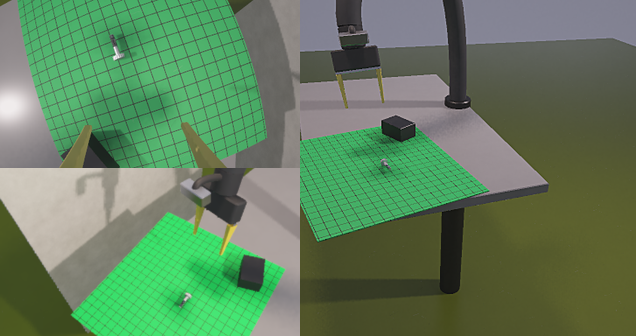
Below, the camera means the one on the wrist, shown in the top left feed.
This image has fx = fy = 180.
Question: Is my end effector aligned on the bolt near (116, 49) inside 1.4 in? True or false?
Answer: False

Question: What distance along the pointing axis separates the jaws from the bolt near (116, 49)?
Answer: Approx. 5.6 in

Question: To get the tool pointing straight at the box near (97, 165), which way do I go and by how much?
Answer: Left by 2.3 in, then down by 4.5 in

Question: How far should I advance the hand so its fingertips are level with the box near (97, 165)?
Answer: Approx. 2.6 in

